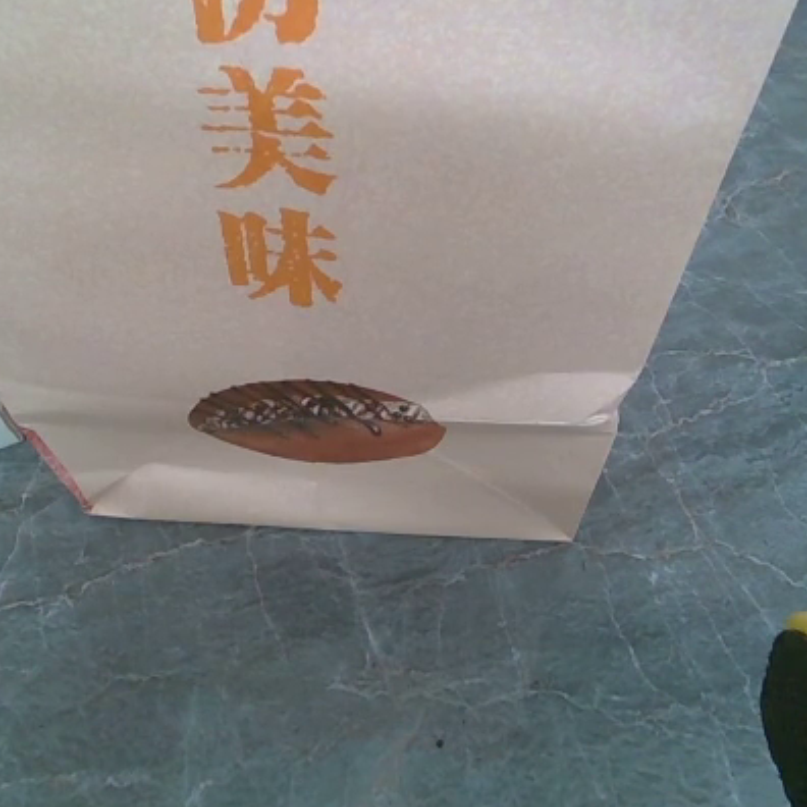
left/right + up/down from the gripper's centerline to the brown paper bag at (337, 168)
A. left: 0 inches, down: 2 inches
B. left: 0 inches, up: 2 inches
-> B
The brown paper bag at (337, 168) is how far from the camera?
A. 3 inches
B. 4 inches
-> B
